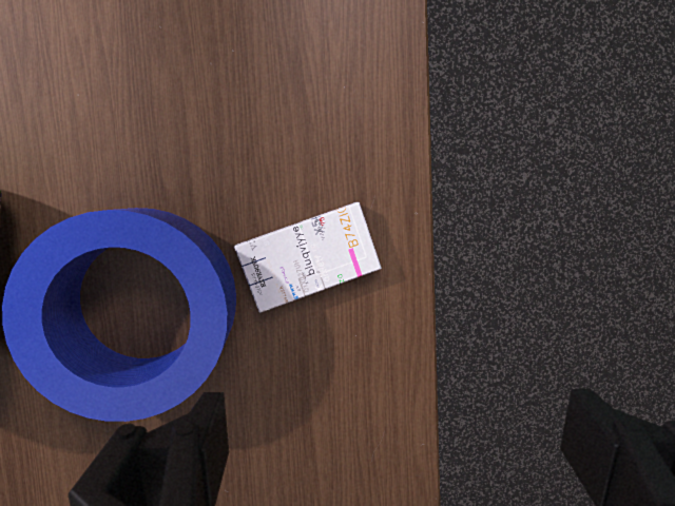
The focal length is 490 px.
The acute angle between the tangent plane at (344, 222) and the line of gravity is 90 deg.
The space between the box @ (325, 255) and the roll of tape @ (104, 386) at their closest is 0.9 centimetres.
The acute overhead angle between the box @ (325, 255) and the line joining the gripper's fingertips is 19 deg.
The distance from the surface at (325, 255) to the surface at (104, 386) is 14.2 centimetres.
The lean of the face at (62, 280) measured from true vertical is 0 deg.
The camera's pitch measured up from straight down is 9 deg.
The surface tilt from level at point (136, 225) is 0 deg.
